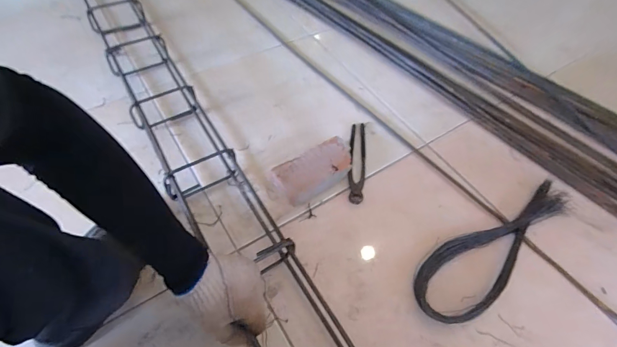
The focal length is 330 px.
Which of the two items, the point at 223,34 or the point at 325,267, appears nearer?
the point at 325,267

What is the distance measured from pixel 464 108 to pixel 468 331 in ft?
1.803

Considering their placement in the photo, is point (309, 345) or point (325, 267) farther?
point (325, 267)

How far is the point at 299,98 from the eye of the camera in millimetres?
862

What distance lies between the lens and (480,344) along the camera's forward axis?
55.3 centimetres

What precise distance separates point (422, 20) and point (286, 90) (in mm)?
501

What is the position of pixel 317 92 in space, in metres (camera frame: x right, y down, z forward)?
(0.024, -0.216, 0.880)

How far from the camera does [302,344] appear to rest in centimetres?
54.2

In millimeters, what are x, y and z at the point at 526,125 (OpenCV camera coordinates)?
(560, -124, 854)

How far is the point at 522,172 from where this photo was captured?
0.765m

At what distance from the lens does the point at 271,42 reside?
0.986m

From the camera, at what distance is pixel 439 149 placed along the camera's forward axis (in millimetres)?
800

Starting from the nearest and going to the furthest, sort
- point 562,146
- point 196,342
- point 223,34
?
point 196,342 → point 562,146 → point 223,34

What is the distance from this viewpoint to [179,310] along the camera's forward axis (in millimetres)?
553

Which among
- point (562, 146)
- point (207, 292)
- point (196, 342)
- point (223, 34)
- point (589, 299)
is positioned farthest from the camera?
point (223, 34)

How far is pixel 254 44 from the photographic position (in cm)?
95.8

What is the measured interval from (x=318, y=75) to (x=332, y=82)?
0.044 m

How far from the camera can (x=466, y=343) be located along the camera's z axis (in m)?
0.552

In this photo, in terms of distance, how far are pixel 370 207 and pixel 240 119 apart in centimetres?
38.3

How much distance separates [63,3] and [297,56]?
2.670ft

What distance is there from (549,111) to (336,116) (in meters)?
0.563

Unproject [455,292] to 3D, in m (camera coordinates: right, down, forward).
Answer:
(0.262, 0.213, 0.591)

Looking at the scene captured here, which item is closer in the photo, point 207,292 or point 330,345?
point 207,292
